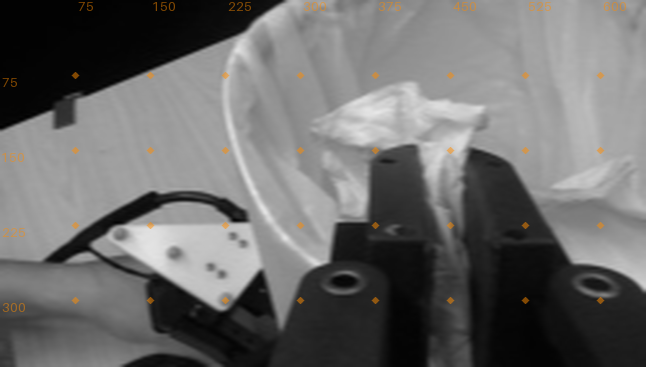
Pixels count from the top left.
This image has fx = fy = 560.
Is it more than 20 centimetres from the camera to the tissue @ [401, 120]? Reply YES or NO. NO
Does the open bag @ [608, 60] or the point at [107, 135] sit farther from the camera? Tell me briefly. The point at [107, 135], it's more distant.
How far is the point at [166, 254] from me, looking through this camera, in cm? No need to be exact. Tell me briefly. It's about 30 centimetres away.
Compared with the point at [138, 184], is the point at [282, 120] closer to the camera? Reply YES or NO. YES
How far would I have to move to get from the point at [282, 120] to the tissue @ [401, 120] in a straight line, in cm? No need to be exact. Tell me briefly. It comes to 17 centimetres.
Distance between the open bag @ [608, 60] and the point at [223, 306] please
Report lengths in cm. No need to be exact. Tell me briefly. I get 24 centimetres.
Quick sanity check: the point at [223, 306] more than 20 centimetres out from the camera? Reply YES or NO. YES
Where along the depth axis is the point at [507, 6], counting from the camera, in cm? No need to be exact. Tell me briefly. Approximately 31 centimetres.
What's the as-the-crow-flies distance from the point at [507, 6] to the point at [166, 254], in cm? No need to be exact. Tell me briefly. About 23 centimetres apart.
